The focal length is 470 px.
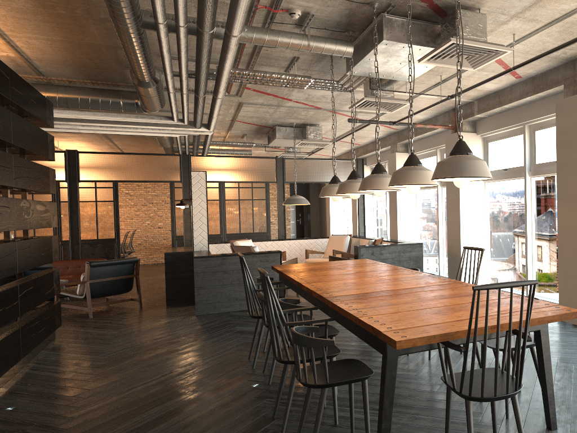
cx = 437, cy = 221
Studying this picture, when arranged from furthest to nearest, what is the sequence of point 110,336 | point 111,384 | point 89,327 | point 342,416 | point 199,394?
point 89,327 → point 110,336 → point 111,384 → point 199,394 → point 342,416

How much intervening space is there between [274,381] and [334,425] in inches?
42.3

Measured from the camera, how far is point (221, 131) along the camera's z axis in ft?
31.4

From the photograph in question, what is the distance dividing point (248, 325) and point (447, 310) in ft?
13.2

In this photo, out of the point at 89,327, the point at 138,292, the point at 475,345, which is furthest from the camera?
the point at 138,292

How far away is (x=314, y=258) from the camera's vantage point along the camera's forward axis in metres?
9.72

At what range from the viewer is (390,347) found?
2384 millimetres

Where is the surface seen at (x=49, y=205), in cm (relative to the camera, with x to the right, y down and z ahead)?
(-431, -17, 522)

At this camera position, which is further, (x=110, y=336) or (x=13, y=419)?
(x=110, y=336)

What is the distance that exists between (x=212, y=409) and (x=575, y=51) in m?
4.84

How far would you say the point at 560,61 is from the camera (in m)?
5.52

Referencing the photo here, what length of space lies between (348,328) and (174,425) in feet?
4.50

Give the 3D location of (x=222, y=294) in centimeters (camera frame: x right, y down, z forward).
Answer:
(-306, 104, 668)

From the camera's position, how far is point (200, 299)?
21.5 feet

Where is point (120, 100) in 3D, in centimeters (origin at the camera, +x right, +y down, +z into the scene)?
(-401, -152, 592)

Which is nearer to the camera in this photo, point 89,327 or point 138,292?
point 89,327

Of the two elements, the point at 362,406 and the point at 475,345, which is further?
the point at 362,406

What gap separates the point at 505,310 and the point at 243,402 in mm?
2135

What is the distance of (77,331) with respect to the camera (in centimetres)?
579

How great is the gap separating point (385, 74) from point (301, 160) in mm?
6813

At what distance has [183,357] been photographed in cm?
462

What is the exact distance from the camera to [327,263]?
5573mm

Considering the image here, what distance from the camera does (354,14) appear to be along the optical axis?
4.08 metres
